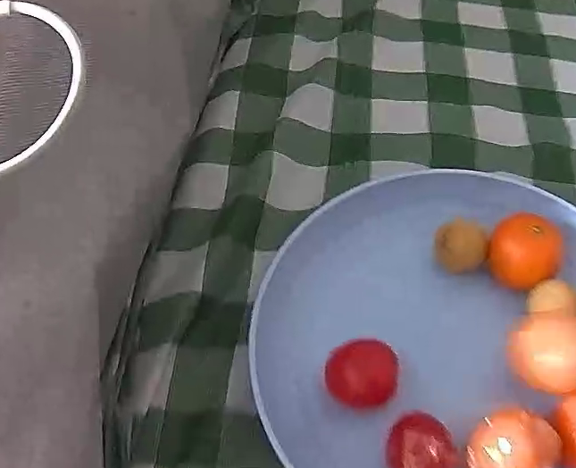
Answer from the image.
dist point <388, 210> to the small brown fruit at pixel <459, 245>: 0.04 metres
the small brown fruit at pixel <459, 245> range from camera: 0.31 metres
point <356, 305> z distance from camera: 0.30 metres
point-to-point distance point <429, 417>–point <375, 36>: 0.27 metres
distance between point <498, 416> and point <356, 305>: 0.09 metres
which nearer point <525, 280> vs point <375, 36>: point <525, 280>
point <498, 416> depth value: 0.24 metres
